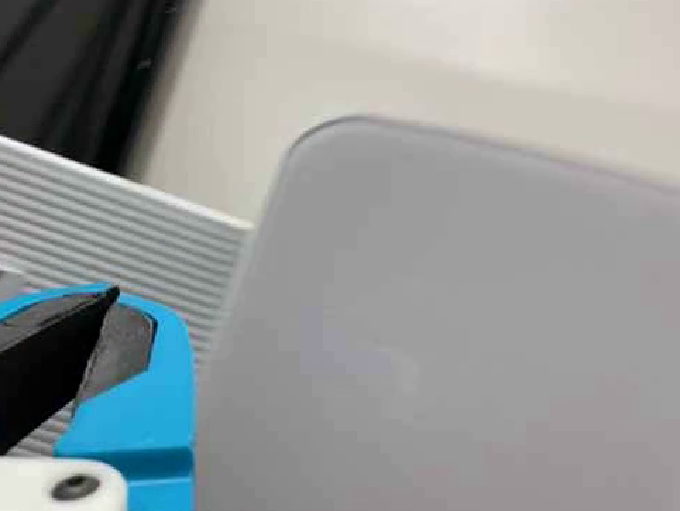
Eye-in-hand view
### the depth at the smooth grey panel near (484, 347)?
Approximately 299 millimeters

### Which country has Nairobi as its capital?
Nairobi is the capital of Kenya.

### Give the depth of point (572, 41) relative to the camera.
Approximately 891 millimeters

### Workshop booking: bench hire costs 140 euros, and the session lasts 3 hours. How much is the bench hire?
140 euros

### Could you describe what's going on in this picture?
A large, smooth grey panel with a rounded corner fills much of the view, next to a pale ridged piece. At the lower left are blue, black and white parts that look like a gripper, and behind everything is a pale surface with something dark in the top left corner.

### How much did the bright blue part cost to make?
I can't tell its cost from a photo.

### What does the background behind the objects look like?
It's a plain, pale off-white surface, slightly out of focus.

